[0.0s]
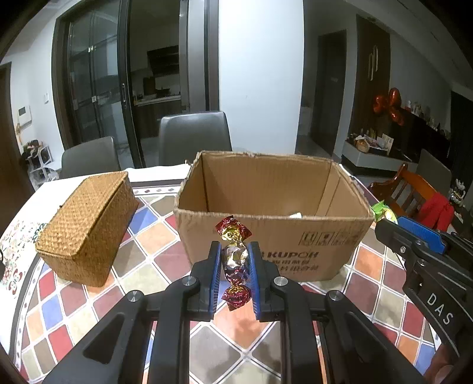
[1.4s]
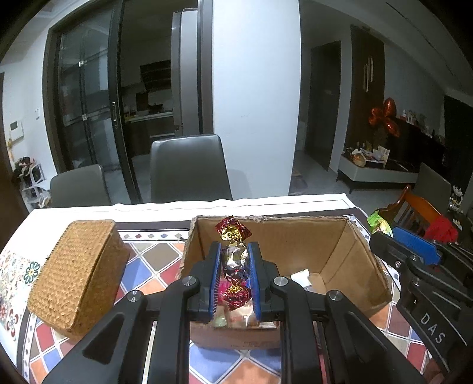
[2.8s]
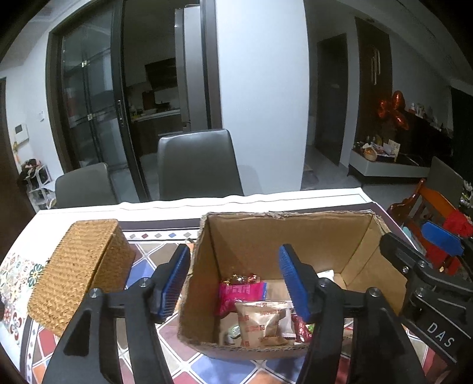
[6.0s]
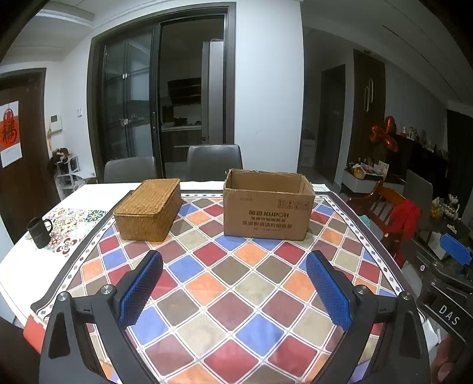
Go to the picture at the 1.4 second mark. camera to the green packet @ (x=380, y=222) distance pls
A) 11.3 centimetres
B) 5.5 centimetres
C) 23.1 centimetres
A
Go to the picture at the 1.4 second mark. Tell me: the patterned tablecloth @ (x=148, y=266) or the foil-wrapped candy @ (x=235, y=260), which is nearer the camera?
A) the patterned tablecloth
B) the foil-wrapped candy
B
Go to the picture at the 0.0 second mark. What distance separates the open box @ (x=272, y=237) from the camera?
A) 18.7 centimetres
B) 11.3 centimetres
A
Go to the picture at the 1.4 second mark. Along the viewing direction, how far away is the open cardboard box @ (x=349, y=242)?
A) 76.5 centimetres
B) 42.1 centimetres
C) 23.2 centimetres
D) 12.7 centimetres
C
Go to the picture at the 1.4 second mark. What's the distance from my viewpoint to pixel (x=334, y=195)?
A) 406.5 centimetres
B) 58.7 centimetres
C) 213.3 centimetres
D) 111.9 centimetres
B
